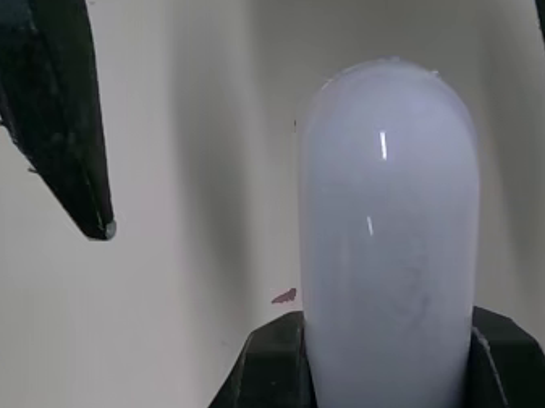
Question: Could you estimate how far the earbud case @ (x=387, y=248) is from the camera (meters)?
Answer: 0.067 m

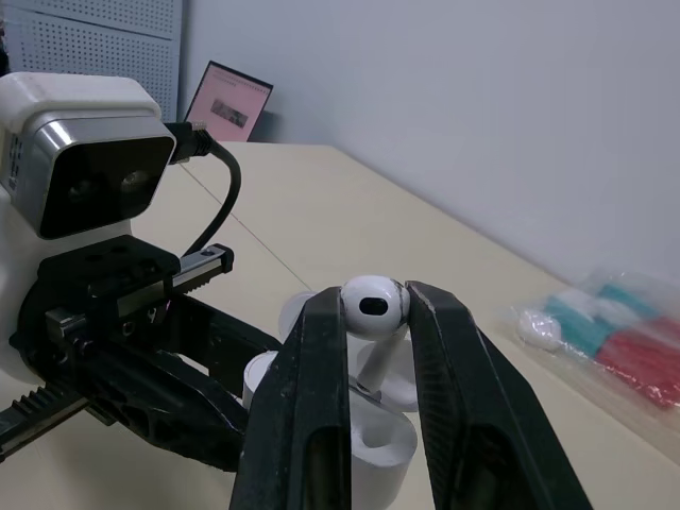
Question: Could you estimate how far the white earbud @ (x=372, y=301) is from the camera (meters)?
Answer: 0.095 m

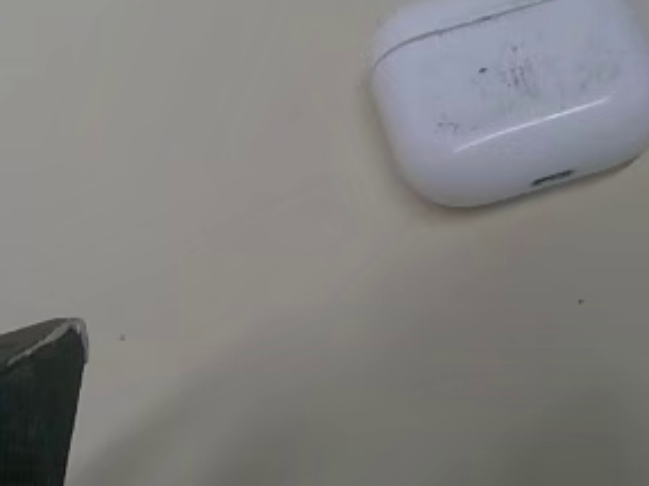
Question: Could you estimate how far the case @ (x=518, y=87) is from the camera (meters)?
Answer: 0.149 m

